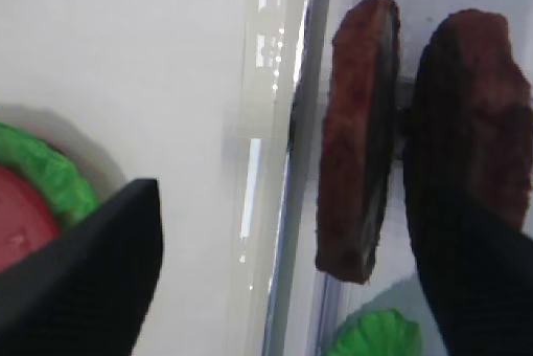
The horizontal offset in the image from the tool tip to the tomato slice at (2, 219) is 11.0 centimeters to the left.
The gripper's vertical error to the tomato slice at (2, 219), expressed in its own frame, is 4.5 centimeters down.
